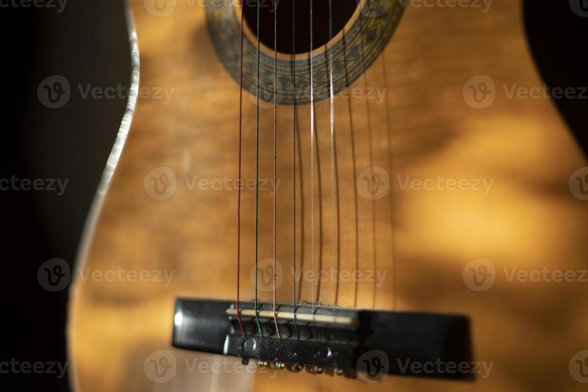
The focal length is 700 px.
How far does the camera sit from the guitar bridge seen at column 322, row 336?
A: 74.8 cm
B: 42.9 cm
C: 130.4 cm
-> B: 42.9 cm
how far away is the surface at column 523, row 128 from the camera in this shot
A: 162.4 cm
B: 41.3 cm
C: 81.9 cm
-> B: 41.3 cm
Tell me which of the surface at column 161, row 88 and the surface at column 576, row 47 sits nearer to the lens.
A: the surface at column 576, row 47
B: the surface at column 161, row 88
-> A: the surface at column 576, row 47
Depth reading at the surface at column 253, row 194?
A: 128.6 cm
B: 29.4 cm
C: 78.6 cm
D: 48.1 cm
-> D: 48.1 cm
